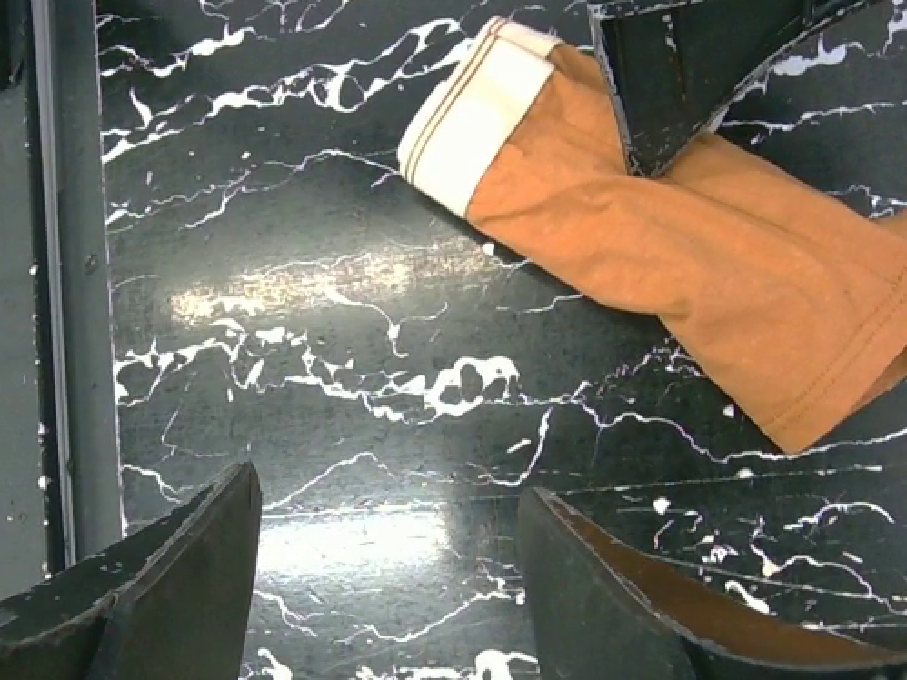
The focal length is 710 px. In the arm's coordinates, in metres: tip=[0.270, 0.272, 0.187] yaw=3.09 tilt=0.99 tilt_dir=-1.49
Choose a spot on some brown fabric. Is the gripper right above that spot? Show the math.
Brown fabric: at (800, 302)
Spot straight below the gripper: (460, 495)
Offset right in the image ≈ 0.133 m
Offset up in the image ≈ 0.072 m
Image right, in the arm's axes = (cos(yaw), sin(yaw)) = (cos(3.09), sin(3.09)) = (-0.999, 0.052)
Image up, in the arm's axes = (-sin(yaw), cos(yaw)) = (-0.052, -0.999)
Move = offset right × image right + offset up × image up = 0.133 × (-0.999, 0.052) + 0.072 × (-0.052, -0.999) = (-0.137, -0.065) m
Target = tip + move = (0.270, 0.272) + (-0.137, -0.065) = (0.133, 0.207) m
Length of the move = √((-0.137)² + (-0.065)²) = 0.152 m
Lined up (within 0.02 m)? 0.152 ≥ 0.02, so no
